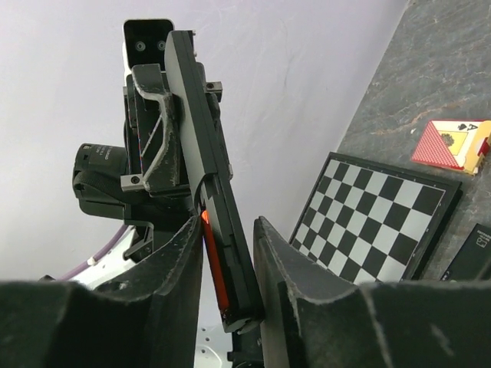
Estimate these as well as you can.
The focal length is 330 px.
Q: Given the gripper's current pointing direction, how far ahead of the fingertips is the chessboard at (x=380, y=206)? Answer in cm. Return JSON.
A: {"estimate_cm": 20.8}
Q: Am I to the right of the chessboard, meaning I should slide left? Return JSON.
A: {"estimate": false}
